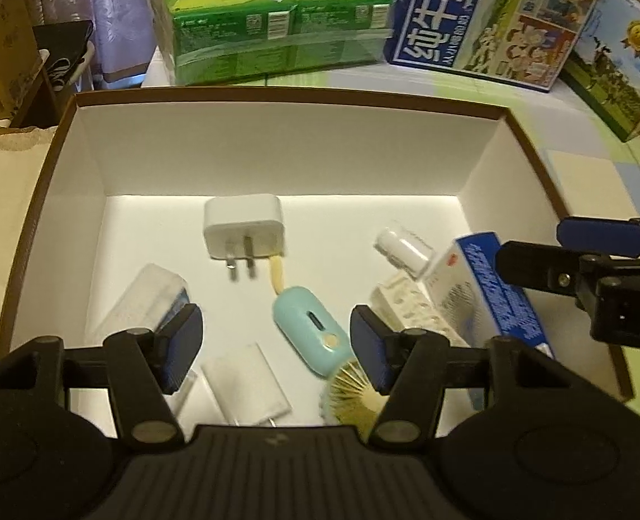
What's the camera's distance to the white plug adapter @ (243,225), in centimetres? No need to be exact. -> Approx. 29 cm.
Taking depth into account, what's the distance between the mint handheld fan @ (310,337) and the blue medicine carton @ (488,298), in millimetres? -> Approx. 124 mm.
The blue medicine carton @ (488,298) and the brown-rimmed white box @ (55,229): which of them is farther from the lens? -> The blue medicine carton.
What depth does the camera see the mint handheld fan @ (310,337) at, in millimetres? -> Approx. 275 mm.
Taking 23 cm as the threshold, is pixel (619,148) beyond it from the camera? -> Yes.
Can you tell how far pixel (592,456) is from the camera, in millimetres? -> Approx. 52 mm.
